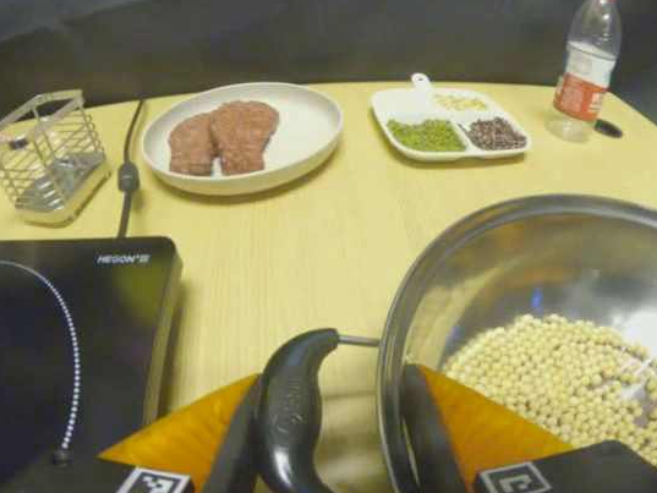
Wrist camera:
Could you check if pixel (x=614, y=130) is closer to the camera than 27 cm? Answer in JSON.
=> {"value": false}
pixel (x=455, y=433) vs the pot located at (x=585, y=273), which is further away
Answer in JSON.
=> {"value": "pot located at (x=585, y=273)"}
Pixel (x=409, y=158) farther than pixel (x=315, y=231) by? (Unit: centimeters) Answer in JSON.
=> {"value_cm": 6.2}
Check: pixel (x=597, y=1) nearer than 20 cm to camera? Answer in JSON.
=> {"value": false}
